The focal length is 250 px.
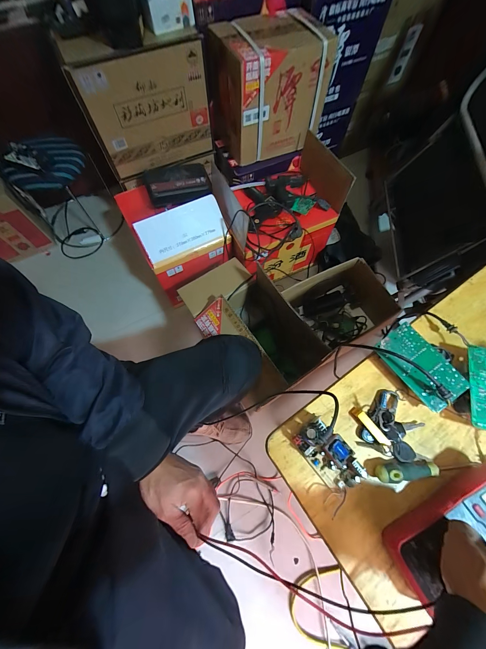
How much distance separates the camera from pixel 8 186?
911 millimetres

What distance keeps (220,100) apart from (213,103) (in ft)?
0.202

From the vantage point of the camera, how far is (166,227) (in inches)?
30.63

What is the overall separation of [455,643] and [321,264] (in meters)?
1.113

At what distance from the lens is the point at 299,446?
35.8 centimetres

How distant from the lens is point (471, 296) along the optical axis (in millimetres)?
462

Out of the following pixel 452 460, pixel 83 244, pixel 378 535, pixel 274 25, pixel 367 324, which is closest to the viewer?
pixel 378 535

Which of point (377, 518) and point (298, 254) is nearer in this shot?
point (377, 518)

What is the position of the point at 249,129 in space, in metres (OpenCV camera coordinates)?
(0.021, -0.630, 0.810)

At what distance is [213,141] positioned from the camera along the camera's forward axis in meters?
0.970

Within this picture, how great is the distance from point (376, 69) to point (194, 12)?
2.710 ft

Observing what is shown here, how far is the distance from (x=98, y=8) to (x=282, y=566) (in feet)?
4.974

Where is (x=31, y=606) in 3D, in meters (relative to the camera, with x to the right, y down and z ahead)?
(-0.177, 0.236, 0.211)

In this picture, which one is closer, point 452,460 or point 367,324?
point 452,460

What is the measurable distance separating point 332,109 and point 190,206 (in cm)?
82.2

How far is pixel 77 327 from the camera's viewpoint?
0.359m

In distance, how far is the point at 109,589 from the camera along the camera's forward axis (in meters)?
0.393

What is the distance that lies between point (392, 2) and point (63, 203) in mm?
1480

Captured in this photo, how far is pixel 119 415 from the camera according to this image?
1.191 feet

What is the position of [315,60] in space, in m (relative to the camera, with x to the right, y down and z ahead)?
(0.203, -0.737, 0.700)

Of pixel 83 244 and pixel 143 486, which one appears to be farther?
pixel 83 244

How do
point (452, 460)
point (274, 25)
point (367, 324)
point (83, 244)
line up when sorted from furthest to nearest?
point (83, 244) > point (367, 324) > point (274, 25) > point (452, 460)

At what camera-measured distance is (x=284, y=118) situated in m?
0.818
